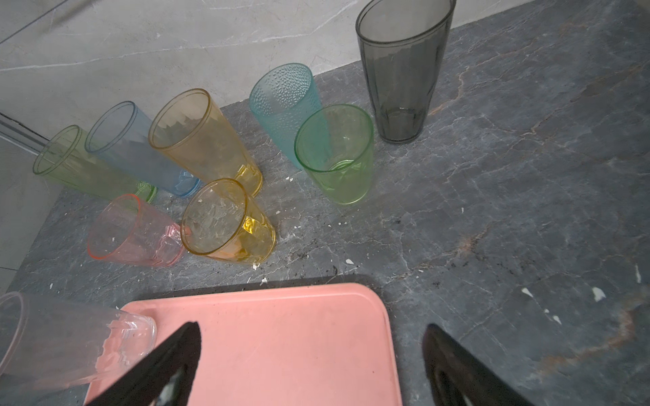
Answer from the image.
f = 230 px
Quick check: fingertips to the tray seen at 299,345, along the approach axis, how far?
approx. 9.1 centimeters
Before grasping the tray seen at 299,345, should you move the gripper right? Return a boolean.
false
